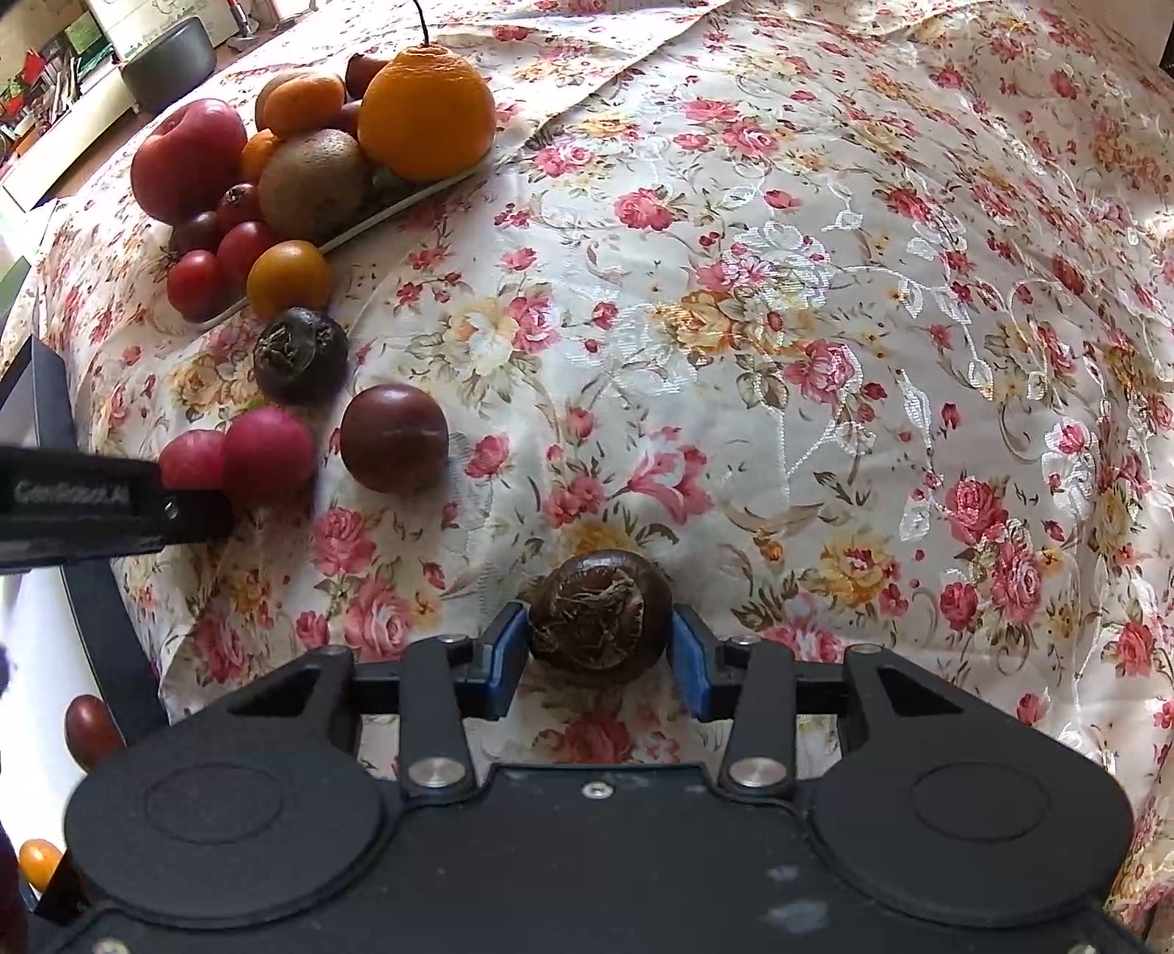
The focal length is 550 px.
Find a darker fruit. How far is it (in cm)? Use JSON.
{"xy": [601, 614], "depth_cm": 12.5}
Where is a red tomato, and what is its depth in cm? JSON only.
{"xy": [197, 282], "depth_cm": 19.8}
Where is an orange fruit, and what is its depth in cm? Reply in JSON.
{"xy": [425, 114], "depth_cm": 19.0}
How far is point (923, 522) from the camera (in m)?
0.160
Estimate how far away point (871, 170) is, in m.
0.211
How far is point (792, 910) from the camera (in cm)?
3.6
